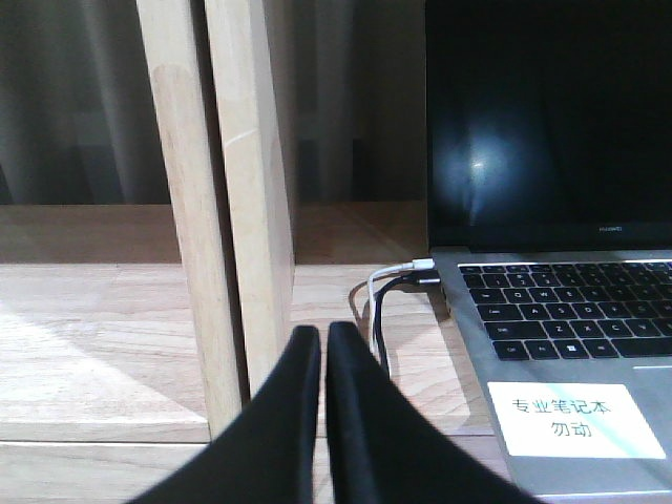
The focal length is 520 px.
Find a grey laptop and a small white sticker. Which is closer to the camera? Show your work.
Grey laptop: pixel (549, 91), depth ~ 42.9 cm
Small white sticker: pixel (586, 420), depth ~ 28.4 cm
Depths: 28.4 < 42.9
Answer: small white sticker
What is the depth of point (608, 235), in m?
0.44
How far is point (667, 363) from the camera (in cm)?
31.8
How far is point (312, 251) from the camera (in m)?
0.47
